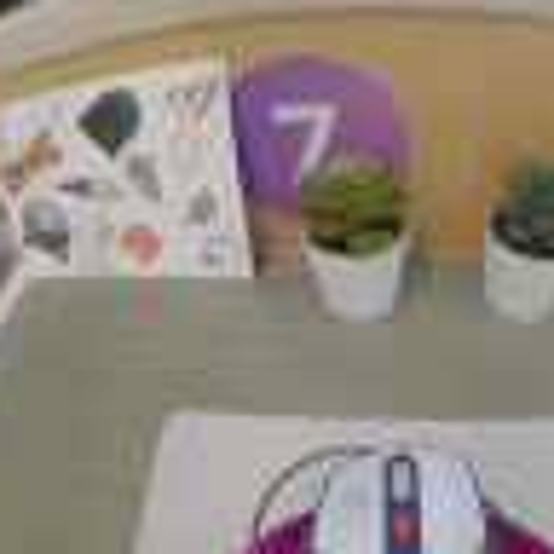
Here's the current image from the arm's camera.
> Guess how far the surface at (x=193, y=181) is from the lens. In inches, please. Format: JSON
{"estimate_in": 12.5}
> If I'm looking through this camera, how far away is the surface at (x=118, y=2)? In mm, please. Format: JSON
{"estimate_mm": 247}
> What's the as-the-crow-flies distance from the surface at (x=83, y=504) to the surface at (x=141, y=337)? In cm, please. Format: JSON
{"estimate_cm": 11.9}
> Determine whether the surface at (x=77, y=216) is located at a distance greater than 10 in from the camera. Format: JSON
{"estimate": true}
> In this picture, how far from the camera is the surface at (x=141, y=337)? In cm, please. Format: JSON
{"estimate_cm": 33.3}
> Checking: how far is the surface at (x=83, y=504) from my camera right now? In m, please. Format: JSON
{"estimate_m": 0.254}
